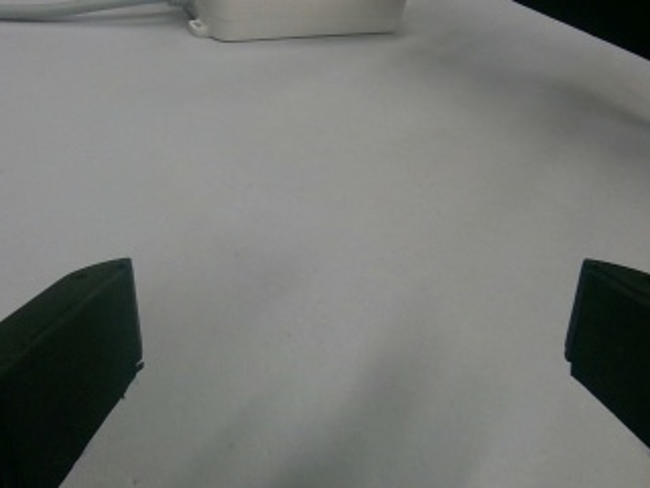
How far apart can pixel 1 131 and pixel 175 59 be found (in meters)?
0.106

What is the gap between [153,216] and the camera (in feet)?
0.583

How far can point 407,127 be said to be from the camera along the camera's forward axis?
0.884 ft

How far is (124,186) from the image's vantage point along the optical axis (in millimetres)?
184

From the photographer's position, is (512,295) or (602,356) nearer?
(602,356)

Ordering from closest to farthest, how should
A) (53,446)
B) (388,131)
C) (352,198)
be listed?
(53,446) < (352,198) < (388,131)

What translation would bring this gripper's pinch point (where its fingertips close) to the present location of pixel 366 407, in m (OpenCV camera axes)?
(0.007, 0.047, 0.034)

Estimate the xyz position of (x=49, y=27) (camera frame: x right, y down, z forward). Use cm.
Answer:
(-16.0, -12.6, 24.9)

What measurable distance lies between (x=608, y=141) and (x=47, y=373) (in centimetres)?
37.3

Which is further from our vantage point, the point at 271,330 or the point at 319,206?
the point at 319,206

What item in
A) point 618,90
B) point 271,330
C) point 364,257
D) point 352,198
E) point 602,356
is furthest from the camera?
point 618,90

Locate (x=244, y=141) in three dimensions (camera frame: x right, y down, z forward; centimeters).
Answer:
(-4.1, -5.2, 22.3)

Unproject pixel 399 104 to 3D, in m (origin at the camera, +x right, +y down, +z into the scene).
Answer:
(0.048, -0.090, 0.286)

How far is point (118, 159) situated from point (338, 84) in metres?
0.150

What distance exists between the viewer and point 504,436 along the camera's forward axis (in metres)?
0.153

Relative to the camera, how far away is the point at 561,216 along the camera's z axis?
0.248 metres

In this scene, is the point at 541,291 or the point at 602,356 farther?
the point at 541,291

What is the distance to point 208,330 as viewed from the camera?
151 mm

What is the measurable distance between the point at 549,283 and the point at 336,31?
233mm

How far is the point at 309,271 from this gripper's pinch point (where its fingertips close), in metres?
0.067

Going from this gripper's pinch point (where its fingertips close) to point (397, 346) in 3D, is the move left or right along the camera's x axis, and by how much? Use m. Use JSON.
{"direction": "right", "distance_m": 0.020}

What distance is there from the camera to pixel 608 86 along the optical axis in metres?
0.398

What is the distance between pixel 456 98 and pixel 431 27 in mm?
120

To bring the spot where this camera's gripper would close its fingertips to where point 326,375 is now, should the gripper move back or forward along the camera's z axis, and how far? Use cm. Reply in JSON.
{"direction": "forward", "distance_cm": 3.8}

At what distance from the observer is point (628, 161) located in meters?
0.310

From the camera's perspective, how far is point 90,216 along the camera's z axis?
0.170 m

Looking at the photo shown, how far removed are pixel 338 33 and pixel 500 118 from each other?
0.442ft
